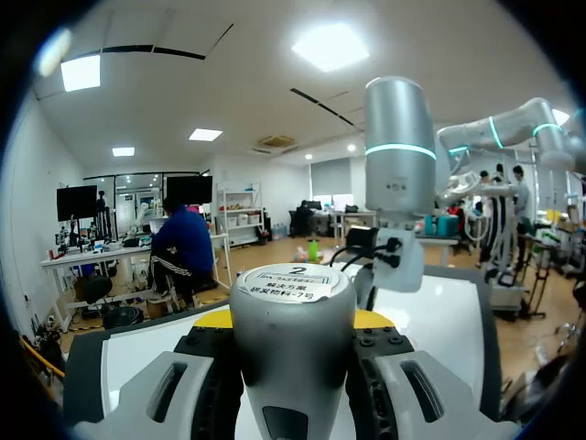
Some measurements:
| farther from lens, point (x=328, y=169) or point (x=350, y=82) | point (x=328, y=169) |
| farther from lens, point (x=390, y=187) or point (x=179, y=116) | point (x=179, y=116) |
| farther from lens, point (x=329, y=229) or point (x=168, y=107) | point (x=329, y=229) |
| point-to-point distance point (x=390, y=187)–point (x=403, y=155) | 0.04 metres |
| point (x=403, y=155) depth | 0.18 metres |
